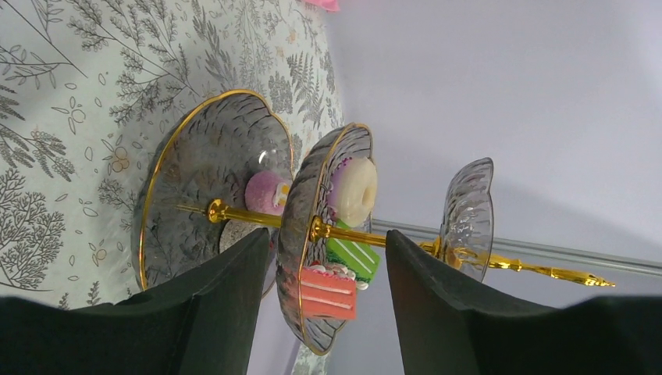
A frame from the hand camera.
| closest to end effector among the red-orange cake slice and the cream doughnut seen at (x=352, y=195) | The red-orange cake slice. |
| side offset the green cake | 1.7 centimeters to the right. |
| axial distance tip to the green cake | 7.5 centimeters. |
